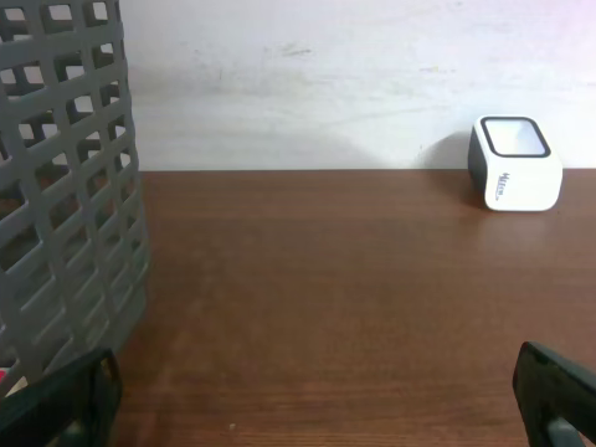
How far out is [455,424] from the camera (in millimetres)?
258

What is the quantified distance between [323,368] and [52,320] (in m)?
0.181

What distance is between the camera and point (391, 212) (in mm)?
505

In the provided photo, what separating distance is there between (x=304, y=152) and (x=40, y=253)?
17.95 inches

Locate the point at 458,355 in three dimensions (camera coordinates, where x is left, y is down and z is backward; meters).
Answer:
(-0.125, 0.103, -0.306)

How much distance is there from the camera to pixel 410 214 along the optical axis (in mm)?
500

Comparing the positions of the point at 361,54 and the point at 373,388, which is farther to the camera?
the point at 361,54

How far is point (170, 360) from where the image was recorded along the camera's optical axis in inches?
12.48

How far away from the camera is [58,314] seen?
0.231 m

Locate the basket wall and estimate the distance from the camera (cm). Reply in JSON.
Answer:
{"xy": [22, 198], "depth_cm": 19.6}

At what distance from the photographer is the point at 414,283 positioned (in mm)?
382

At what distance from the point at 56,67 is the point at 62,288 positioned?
4.64 inches

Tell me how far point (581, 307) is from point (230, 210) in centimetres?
39.6

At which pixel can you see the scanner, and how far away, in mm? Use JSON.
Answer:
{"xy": [513, 162], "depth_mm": 471}

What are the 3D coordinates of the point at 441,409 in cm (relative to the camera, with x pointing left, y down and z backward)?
(-9.8, 12.6, -26.7)

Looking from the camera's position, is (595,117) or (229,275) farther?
(595,117)

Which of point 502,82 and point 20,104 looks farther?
point 502,82

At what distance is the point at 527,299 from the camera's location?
355 millimetres

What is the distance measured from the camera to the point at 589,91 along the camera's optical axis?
0.545 meters
